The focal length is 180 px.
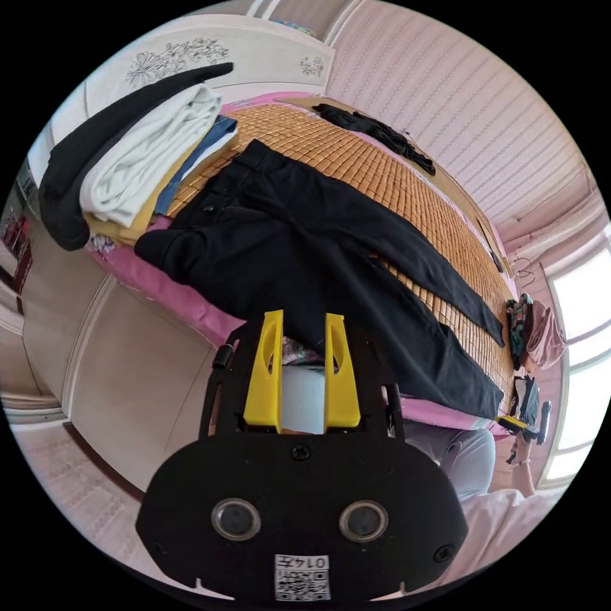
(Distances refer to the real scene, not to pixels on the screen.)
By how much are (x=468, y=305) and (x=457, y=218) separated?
0.602m

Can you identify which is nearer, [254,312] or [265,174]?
[254,312]

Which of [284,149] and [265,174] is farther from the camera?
[284,149]

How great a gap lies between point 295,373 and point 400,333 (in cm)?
19.4

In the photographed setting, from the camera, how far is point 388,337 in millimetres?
264

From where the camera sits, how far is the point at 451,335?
0.333 meters

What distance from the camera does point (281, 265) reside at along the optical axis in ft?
0.809

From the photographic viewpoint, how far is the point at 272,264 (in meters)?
0.242

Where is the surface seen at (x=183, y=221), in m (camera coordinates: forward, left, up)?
(0.230, 0.203, 0.146)

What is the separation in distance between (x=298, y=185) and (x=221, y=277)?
0.251 metres

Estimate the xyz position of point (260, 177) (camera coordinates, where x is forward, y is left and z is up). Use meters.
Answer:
(0.282, 0.091, 0.255)

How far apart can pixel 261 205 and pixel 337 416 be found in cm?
31.3

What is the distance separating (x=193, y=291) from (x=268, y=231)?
0.473 feet

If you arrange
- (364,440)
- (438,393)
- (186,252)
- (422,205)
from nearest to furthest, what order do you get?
(364,440)
(186,252)
(438,393)
(422,205)

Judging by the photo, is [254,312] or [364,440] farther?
[254,312]

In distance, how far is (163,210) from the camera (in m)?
0.214

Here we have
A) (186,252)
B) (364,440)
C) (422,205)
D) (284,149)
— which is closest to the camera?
(364,440)

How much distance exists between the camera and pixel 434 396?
0.269 metres

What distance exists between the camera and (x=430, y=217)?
0.520 m

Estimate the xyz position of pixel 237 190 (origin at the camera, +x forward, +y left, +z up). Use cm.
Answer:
(26.5, 12.7, 21.6)

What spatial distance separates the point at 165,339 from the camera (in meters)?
0.633

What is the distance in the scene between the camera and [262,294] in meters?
0.228

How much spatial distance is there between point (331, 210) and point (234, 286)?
0.764ft
